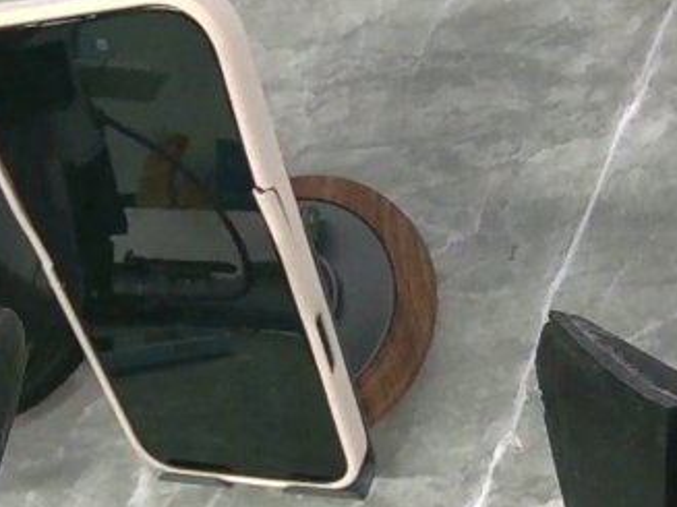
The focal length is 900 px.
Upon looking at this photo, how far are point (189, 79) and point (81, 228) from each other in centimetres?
5.9

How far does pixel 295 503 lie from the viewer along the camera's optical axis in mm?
281

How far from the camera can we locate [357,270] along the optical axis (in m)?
0.290

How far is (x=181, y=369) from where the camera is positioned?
0.821 ft

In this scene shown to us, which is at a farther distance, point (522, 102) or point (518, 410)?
point (522, 102)

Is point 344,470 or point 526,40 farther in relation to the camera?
point 526,40

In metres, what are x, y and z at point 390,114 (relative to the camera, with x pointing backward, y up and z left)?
(-0.318, 0.049, -0.018)

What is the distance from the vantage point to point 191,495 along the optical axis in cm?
29.3

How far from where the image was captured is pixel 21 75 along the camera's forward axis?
0.205 m

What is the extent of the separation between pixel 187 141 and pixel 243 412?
3.42 inches

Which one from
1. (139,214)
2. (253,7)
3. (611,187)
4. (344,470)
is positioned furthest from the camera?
(253,7)

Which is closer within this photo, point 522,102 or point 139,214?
point 139,214

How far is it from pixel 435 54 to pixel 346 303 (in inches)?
3.89

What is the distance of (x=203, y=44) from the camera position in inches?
7.32

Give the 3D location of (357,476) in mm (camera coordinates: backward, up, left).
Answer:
(-258, -64, -5)

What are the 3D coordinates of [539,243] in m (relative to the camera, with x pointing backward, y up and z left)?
(-0.285, 0.003, -0.063)

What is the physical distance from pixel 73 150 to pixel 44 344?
0.410ft

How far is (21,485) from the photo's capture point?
0.315m

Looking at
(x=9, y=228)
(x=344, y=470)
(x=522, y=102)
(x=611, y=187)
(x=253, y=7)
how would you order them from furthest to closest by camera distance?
(x=253, y=7) > (x=9, y=228) > (x=522, y=102) > (x=611, y=187) > (x=344, y=470)

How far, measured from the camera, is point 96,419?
1.031 feet

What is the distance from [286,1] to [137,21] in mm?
173

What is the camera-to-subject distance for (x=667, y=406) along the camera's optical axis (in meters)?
0.099

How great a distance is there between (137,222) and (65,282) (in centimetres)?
3.5
